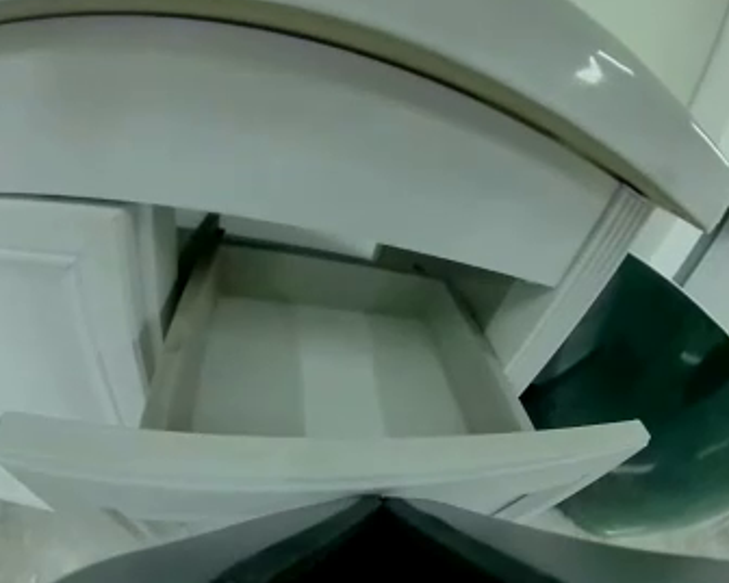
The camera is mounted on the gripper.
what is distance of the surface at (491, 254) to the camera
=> Roughly 20.4 centimeters.
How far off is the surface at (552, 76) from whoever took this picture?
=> 12.3 centimeters from the camera.
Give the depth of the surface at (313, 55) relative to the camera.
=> Depth: 12.4 centimeters.
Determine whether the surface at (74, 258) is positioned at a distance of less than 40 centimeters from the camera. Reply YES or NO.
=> YES
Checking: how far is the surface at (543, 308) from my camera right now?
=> The camera is 24.1 centimeters from the surface at (543, 308).
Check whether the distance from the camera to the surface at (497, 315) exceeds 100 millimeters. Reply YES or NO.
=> YES
